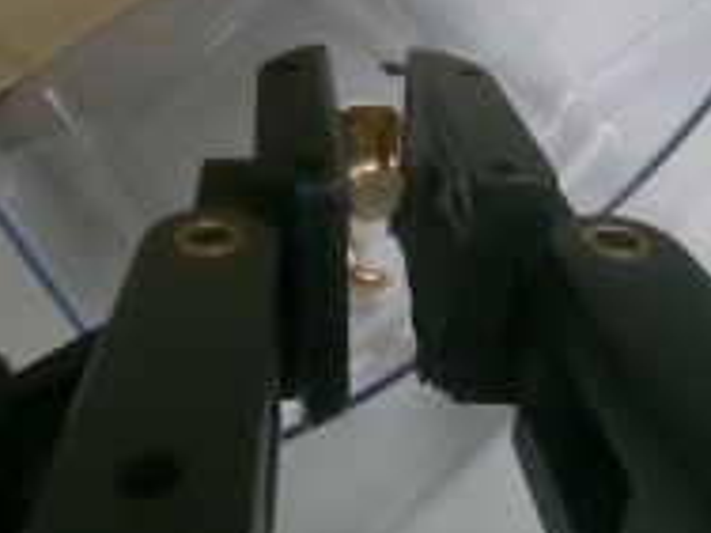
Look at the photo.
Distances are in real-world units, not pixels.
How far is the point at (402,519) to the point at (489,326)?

7.7 cm

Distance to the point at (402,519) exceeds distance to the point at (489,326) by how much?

6.6 cm

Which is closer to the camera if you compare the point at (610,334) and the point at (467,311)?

the point at (610,334)

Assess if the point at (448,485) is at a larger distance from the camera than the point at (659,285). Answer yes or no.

yes

